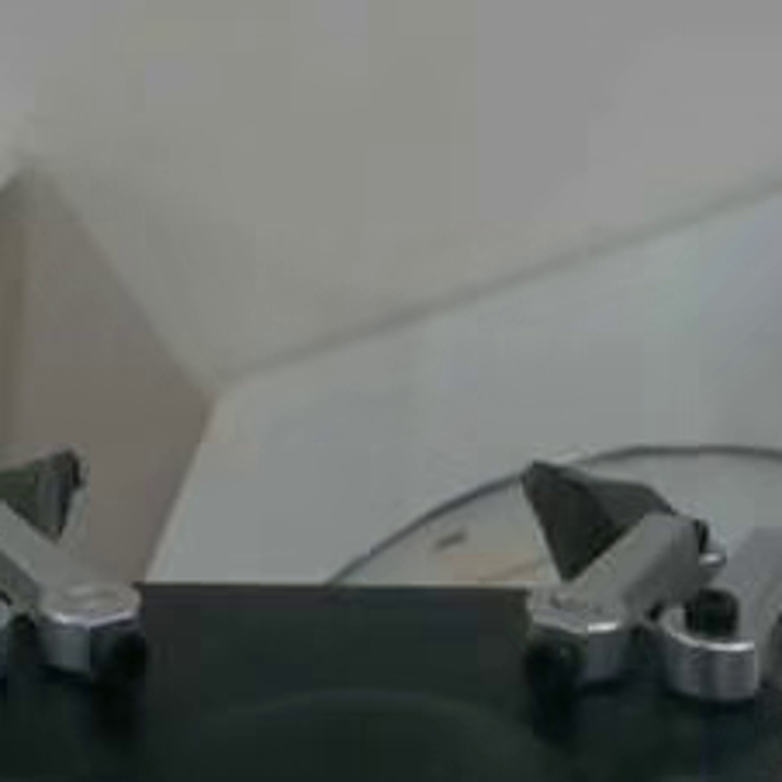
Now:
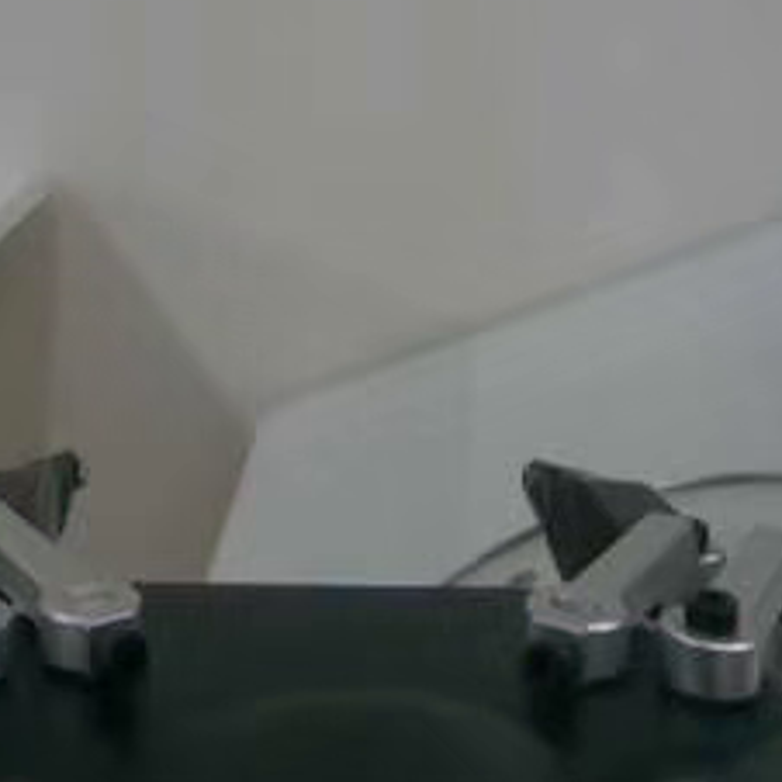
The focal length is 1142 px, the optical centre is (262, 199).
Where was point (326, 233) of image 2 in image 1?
[286, 215]
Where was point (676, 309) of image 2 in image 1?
[615, 294]
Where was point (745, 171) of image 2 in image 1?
[687, 163]
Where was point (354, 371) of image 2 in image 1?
[311, 349]
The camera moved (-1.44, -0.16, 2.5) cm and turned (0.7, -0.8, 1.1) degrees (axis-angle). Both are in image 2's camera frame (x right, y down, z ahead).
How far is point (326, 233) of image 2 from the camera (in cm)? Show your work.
Match in image 1: (286, 215)
Lens distortion: small
Corrected for the turn = (286, 215) rotated by (-0.7, 0.8, -1.1) degrees = (302, 228)
Shift in x = 302 − 326 = -24 px
Pixels from centre = 302 − 262 = 40 px
Depth = (focal length × move right − pixels from centre × move ahead) ÷ shift = (1142 × (-1.44) − 40 × 2.5) ÷ (-24) = (-1644.48 − 100) ÷ (-24) = -1744.48 ÷ (-24) = 72.7 cm
